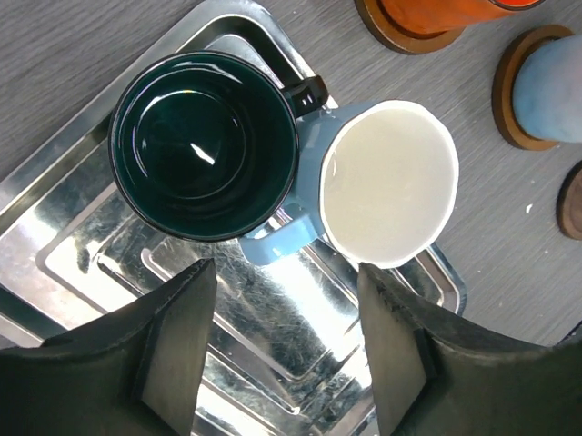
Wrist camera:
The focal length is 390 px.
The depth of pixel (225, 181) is 10.4 in.
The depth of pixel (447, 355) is 2.5 in.
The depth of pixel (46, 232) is 9.5 in.
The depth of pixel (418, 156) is 8.2 in.
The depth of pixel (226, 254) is 11.4 in.
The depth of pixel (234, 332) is 12.0 in.
